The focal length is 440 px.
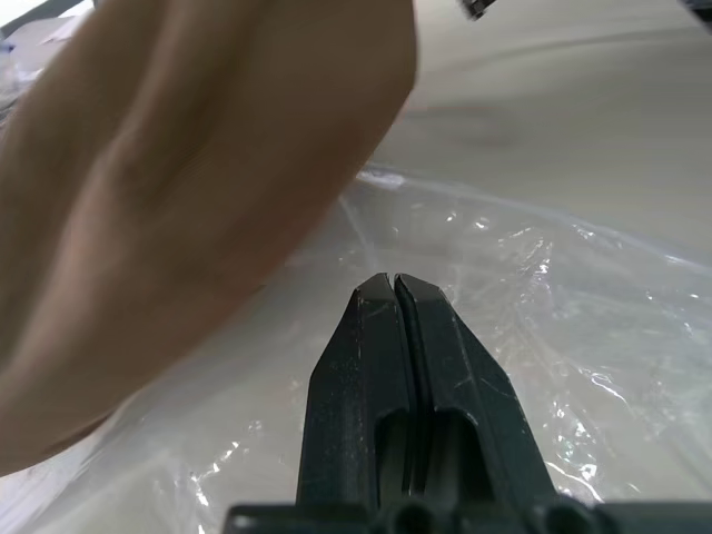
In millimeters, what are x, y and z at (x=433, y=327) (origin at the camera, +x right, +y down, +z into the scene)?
(13, 10, 71)

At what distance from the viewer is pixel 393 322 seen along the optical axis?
0.073 m

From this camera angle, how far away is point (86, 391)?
0.124 metres

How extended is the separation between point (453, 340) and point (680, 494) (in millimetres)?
84

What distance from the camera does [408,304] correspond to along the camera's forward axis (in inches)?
3.08

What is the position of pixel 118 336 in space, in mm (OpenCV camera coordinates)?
(-63, 19, 117)

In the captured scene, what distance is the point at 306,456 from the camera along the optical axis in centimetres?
5.6

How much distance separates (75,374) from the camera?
12.0 cm

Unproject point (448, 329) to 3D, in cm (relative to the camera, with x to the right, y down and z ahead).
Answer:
(1.5, 1.0, 7.1)

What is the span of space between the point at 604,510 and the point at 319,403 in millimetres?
36

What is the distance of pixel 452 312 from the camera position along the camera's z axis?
0.255ft

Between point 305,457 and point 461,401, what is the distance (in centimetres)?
2.2

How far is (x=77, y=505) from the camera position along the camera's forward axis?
0.145m

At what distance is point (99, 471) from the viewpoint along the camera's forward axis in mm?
148

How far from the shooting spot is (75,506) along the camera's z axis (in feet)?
0.476
